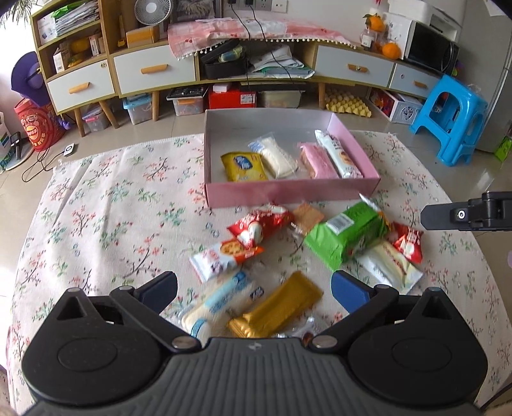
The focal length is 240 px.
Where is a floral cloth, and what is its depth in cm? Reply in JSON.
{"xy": [120, 217], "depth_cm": 29.3}
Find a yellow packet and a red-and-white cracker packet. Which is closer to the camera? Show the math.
Yellow packet: pixel (244, 166), depth: about 32.7 cm
Red-and-white cracker packet: pixel (265, 220), depth: about 27.0 cm
Depths: 27.0 < 32.7
Answer: red-and-white cracker packet
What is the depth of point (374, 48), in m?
0.882
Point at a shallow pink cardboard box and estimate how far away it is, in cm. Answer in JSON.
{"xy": [230, 129], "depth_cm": 42.1}
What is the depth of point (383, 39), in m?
0.860
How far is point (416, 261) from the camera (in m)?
0.253
